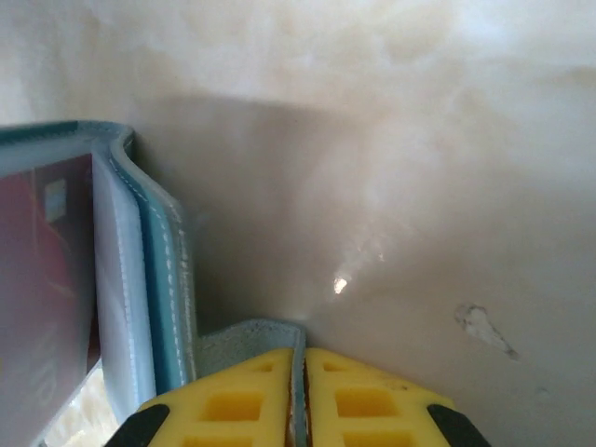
Prompt: the surface at (372,142) further than 50 mm from cam
Response: yes

Prompt: In three-dimensional space, how far apart are the surface at (372,142) and the red credit card located at (42,280) (mm)? Tell me briefly.
Response: About 87 mm apart.

Prompt: Does the red credit card located at (42,280) appear deeper in the image than the surface at (161,123)?
Response: no

Prompt: From this vantage point, how far off is the surface at (370,127) (mm)? Tell me briefly.
Response: It's 74 mm away.

Prompt: the surface at (309,230) further than 140 mm from cam
Response: no

Prompt: depth from camera for the surface at (415,101)
In mm, please. Tell me briefly.
Response: That's 68 mm.

Prompt: If I'm looking through this camera, how far away is the surface at (377,57) (mm)? Tell me briefly.
Response: Around 71 mm.

Prompt: Depth estimate for the surface at (169,288), please. In mm, please. Tell me briefly.
Response: Approximately 76 mm.

